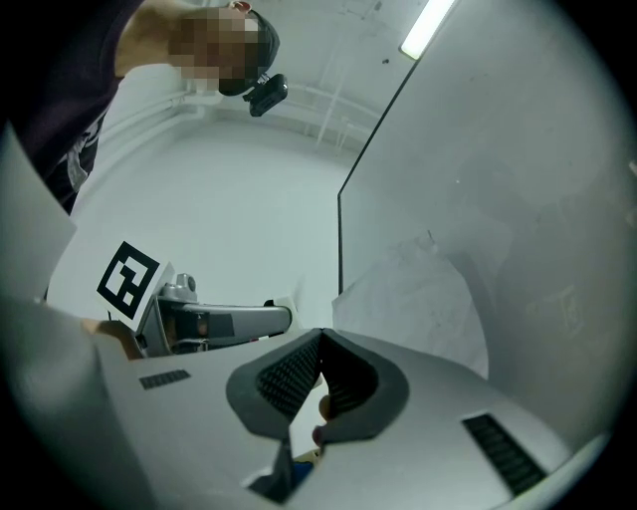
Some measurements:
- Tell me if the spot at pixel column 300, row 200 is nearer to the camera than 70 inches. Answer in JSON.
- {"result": true}
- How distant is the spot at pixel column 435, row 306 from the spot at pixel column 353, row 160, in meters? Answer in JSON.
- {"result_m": 2.115}
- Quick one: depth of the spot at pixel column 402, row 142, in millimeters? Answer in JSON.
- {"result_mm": 233}
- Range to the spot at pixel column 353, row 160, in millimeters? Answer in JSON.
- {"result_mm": 1771}
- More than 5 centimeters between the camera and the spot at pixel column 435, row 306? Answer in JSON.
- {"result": true}
